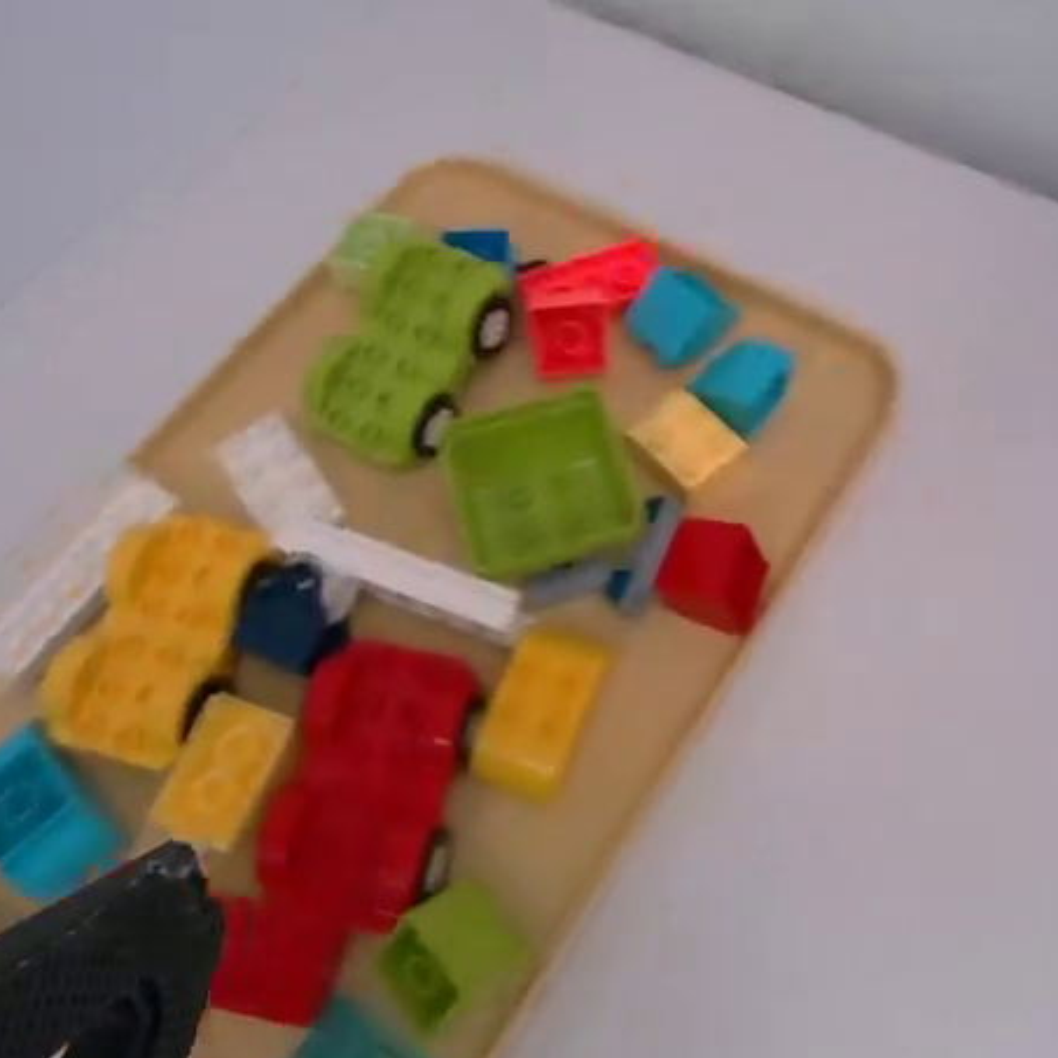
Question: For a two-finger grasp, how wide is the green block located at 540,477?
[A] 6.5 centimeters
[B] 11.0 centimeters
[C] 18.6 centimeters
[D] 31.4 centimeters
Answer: [A]

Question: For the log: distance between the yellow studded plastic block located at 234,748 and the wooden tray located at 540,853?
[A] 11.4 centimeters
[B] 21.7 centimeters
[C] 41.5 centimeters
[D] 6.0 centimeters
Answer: [A]

